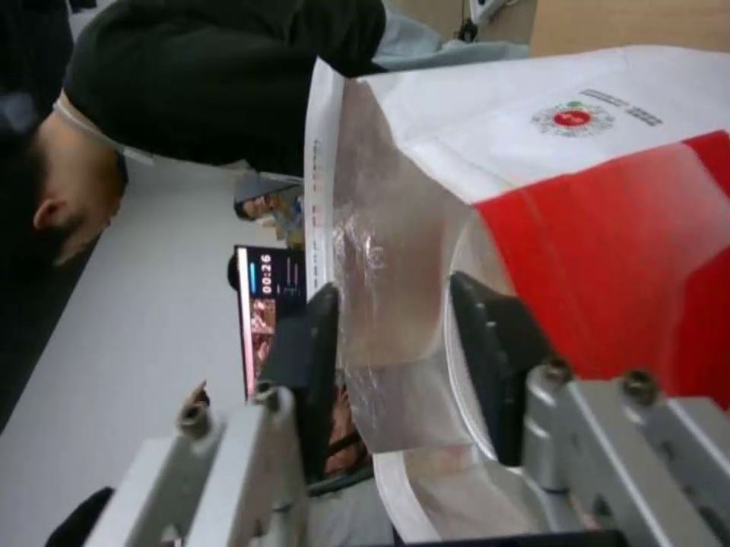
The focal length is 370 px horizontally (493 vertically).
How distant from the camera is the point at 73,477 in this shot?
294.6 centimetres

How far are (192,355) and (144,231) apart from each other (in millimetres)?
1483

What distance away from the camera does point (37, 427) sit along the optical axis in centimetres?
313.8

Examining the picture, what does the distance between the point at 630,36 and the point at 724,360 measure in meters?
0.326

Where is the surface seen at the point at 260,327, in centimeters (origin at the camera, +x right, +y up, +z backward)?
(-35.5, -11.7, -127.0)

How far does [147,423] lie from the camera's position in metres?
3.228

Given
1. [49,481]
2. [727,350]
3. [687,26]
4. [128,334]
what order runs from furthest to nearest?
1. [128,334]
2. [49,481]
3. [687,26]
4. [727,350]

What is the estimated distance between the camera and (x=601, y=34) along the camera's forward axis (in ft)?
1.312

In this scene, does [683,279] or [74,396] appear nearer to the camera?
[683,279]

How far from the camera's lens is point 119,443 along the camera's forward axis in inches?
123.19

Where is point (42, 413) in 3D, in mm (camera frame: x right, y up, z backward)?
(-2805, -862, -3210)

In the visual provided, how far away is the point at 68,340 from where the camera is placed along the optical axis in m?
3.636

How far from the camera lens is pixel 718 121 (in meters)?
0.201

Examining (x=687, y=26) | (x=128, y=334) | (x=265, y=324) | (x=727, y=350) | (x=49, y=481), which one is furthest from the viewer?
(x=128, y=334)

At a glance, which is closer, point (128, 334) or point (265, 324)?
point (265, 324)

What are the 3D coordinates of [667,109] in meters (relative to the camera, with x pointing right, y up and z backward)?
(0.182, 0.078, -0.217)

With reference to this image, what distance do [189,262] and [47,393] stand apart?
1.546 meters

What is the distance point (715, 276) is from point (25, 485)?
4.079m

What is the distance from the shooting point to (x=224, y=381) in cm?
347.7

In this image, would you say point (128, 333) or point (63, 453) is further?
point (128, 333)

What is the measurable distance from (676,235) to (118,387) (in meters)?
4.116

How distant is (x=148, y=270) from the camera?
4.194 meters

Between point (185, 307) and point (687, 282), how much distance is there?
4315mm
